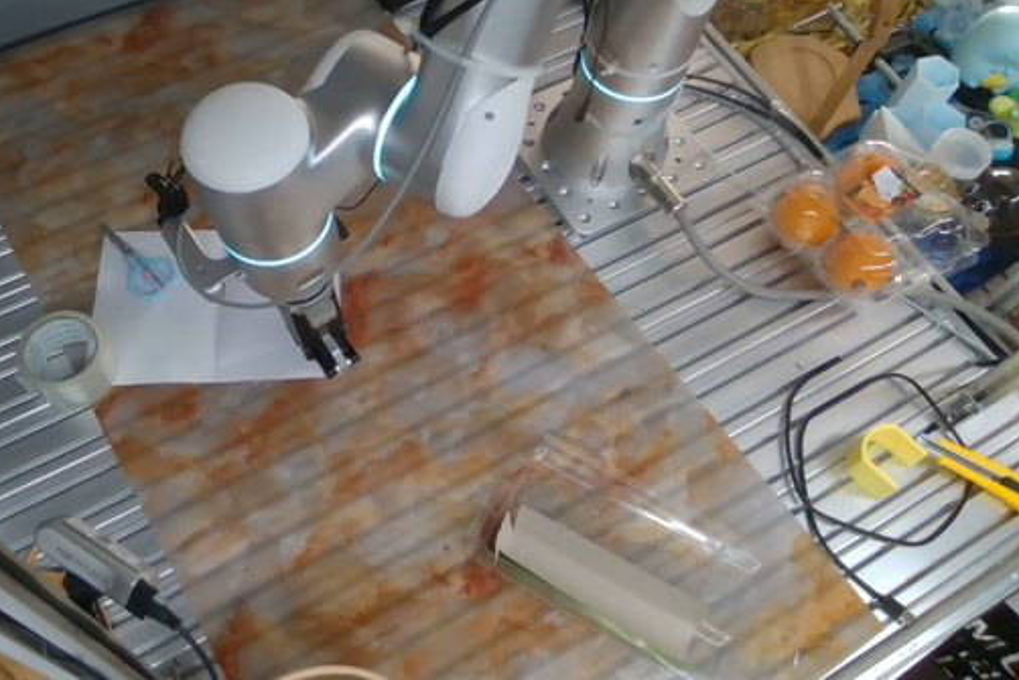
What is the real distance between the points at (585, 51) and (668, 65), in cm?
10.3
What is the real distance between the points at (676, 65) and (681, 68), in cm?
1.3
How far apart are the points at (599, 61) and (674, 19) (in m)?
0.112
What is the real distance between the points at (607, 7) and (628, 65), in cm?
6.9
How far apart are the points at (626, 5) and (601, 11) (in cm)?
4.4
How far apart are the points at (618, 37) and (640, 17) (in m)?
0.040
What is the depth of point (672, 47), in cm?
101.1
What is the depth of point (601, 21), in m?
1.030
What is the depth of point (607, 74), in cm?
106.7
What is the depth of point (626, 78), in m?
1.056
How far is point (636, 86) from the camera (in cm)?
106.3
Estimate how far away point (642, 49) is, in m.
1.015
